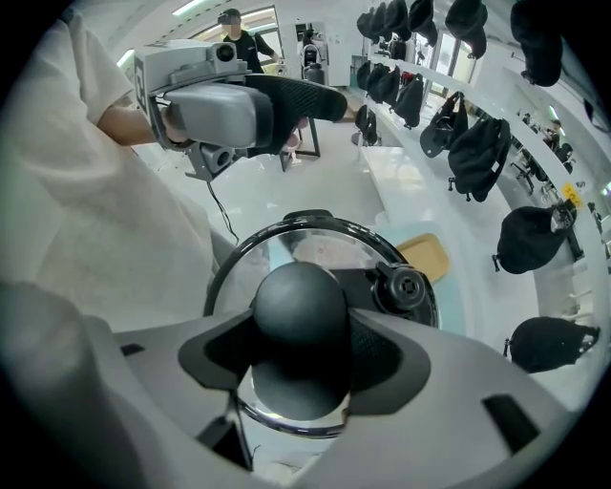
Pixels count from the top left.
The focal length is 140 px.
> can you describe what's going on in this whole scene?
a grey and black gripper is positioned over a round see-through lid with a dark rim, and someone in a white top on the left has another gripper device on their hand. rows of black bag-like items hang along white shelves on the right. there are more people further back in the bright room.
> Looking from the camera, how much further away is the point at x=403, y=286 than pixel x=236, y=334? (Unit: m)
0.032 m
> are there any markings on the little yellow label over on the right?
yes, it has some small dark markings on it, but they're too blurry to read.
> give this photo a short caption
a fisheye view from a gripper reaching over a clear round lid in a bright white room.
